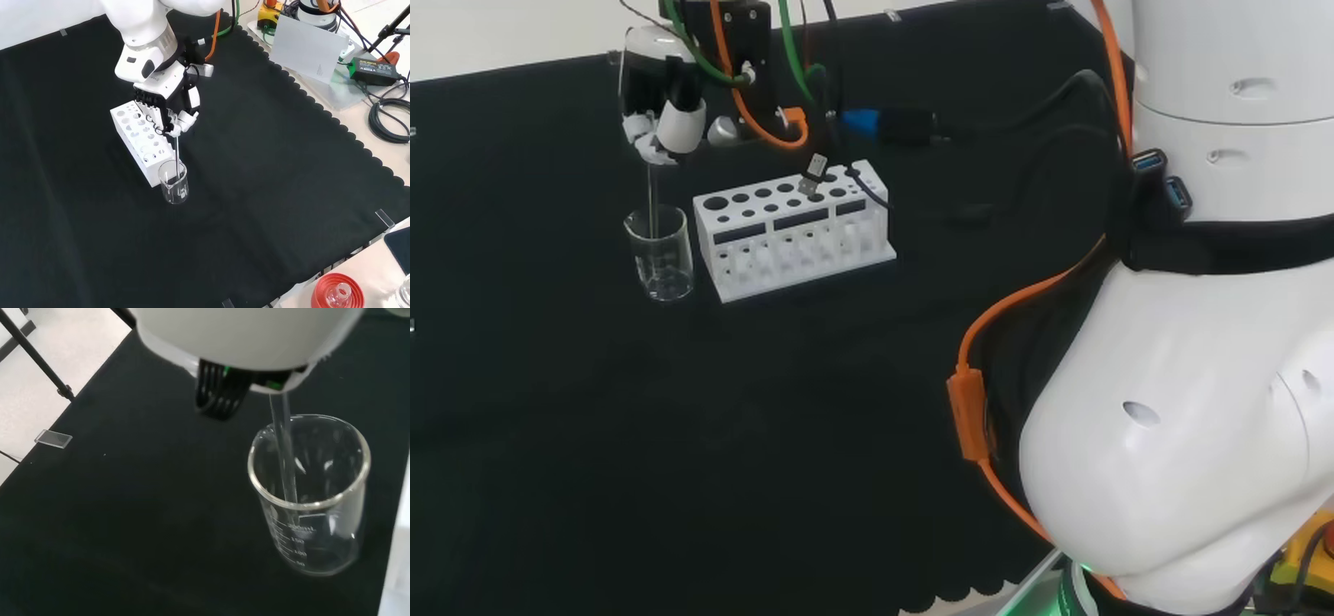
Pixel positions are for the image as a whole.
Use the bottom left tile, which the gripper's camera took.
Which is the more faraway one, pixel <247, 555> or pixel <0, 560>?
pixel <0, 560>
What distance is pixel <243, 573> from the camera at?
30.0 cm
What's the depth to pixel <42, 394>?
183.4 cm
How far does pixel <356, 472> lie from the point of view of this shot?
23.1 cm
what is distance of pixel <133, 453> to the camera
41.1 cm
